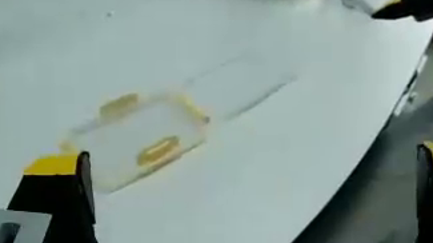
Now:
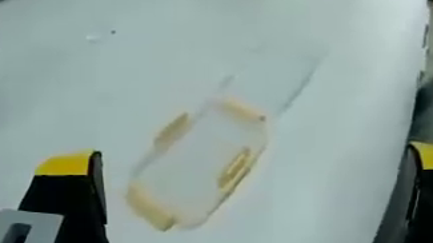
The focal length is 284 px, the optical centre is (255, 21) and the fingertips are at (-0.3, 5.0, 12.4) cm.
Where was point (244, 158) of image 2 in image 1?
[169, 145]
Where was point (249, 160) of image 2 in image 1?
[177, 150]
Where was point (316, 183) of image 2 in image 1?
[235, 189]
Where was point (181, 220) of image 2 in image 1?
[97, 183]
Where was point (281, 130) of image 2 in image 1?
[223, 133]
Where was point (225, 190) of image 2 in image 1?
[145, 169]
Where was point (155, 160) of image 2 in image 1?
[96, 128]
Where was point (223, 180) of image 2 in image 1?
[142, 159]
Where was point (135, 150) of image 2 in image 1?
[83, 114]
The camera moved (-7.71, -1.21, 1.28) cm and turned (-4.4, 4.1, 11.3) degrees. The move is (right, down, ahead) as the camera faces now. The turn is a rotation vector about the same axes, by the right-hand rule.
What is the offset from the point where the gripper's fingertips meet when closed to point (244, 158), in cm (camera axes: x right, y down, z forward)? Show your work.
In image 1: (169, 145)
Lens distortion: significant, but it mostly cancels in the depth
With the camera's turn undone = (169, 145) rotated by (4.4, -4.1, -11.3) degrees = (173, 138)
Shift in x = 173 − 244 = -71 px
Pixels from centre = 173 − 255 = -82 px
Depth = (focal length × move right − pixels from centre × move ahead) / shift = (284 × (-7.71) − (-82) × 1.28) / (-71) = (-2189.64 − (-104.96)) / (-71) = -2084.68 / (-71) = 29.4 cm
Right of the camera ≈ -1.2 cm
Down from the camera ≈ 15.5 cm
Offset = (right, down, depth) − fingertips = (-1.2, 15.5, 29.4) − (-0.3, 5.0, 12.4) = (-0.9, 10.5, 17.0) cm
Between the fingers? no
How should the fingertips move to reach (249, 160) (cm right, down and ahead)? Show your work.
In image 1: (177, 150)
Lens distortion: too large to triangulate
Depth ≈ 30.6 cm
Right of the camera ≈ -0.6 cm
Down from the camera ≈ 16.4 cm
Offset = (right, down, depth) − fingertips = (-0.6, 16.4, 30.6) − (-0.3, 5.0, 12.4) = (-0.3, 11.4, 18.2) cm
Between the fingers? no
